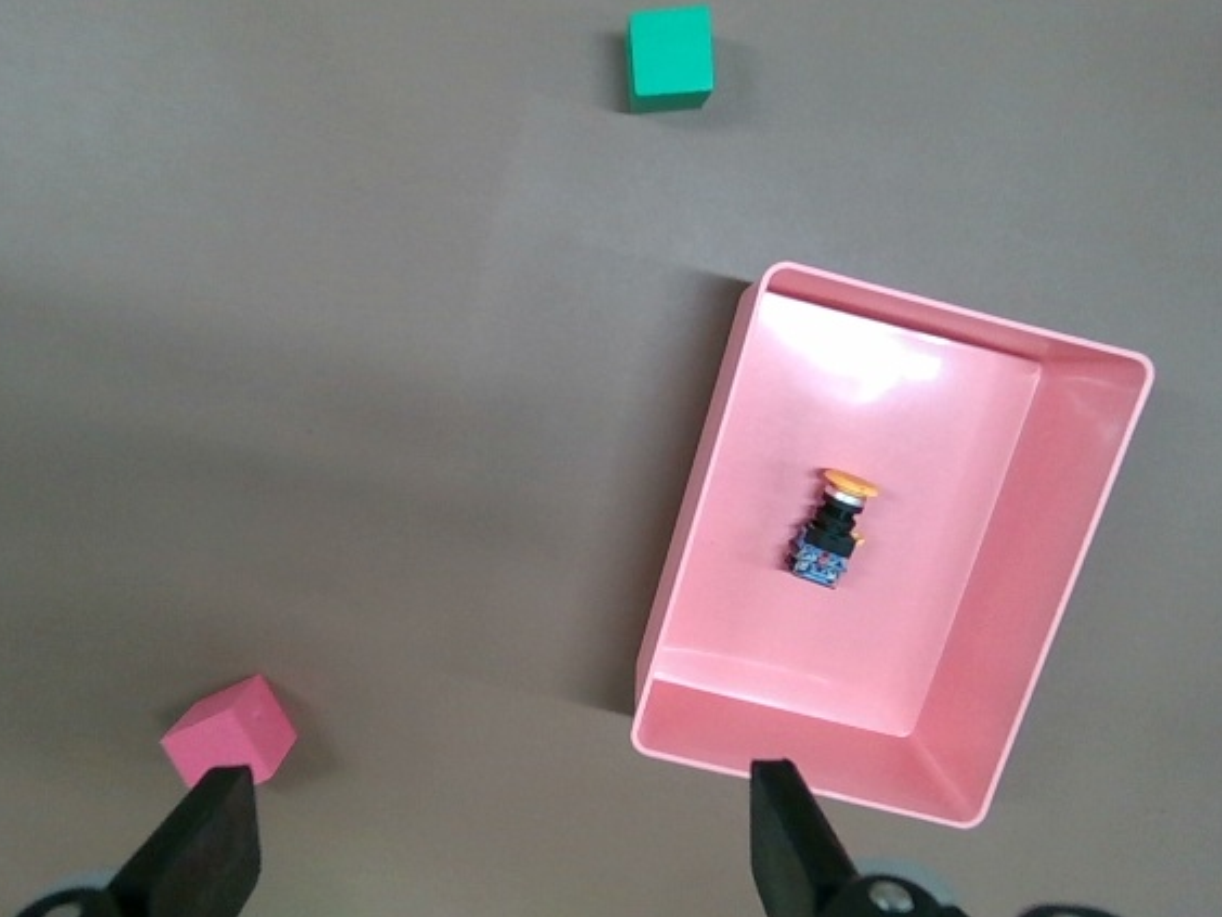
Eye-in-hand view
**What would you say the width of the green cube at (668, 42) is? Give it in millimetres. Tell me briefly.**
The green cube at (668, 42): about 50 millimetres.

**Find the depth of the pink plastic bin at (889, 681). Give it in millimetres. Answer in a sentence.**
The depth is 632 millimetres.

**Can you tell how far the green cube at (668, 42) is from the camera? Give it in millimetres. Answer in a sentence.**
It's about 514 millimetres away.

